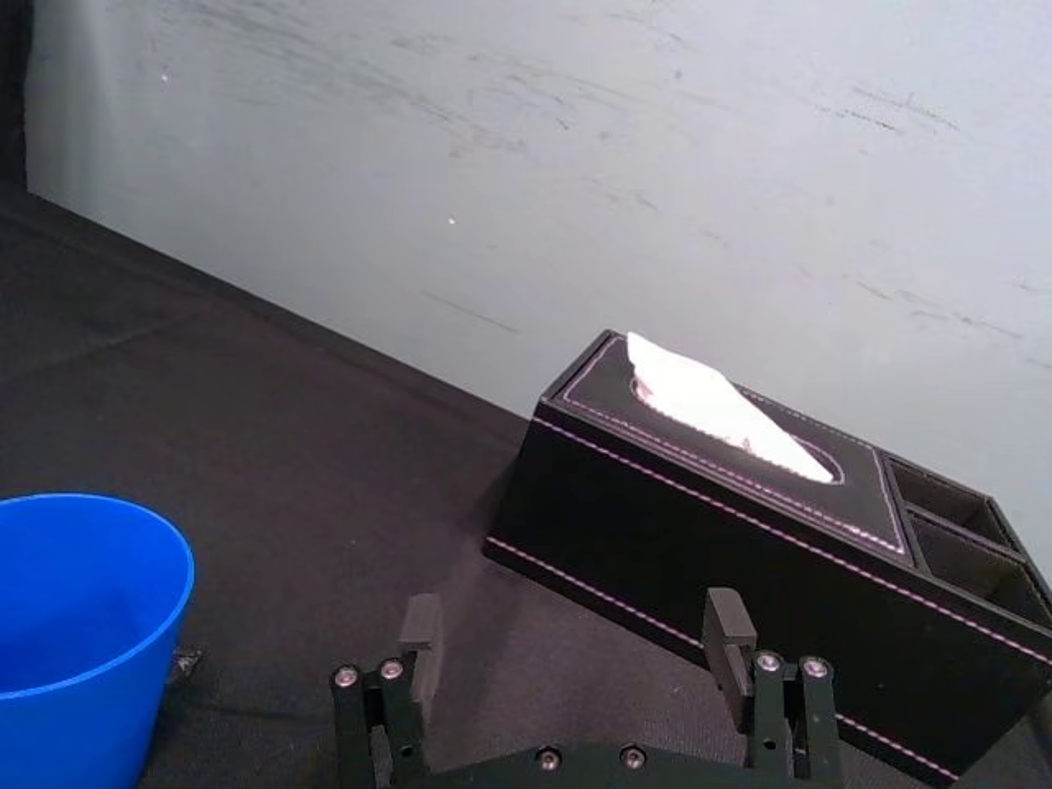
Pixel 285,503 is 0.0 centimetres above the table.
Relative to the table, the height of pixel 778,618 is 4.7 centimetres.
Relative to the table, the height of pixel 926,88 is 30.3 centimetres.
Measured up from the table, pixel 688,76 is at 25.3 centimetres.
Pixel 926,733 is 2.7 centimetres above the table.
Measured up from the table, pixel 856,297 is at 12.9 centimetres.
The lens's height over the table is 22.4 centimetres.
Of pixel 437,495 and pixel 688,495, pixel 437,495 is lower.
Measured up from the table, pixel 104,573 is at 5.8 centimetres.
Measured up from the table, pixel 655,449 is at 9.6 centimetres.
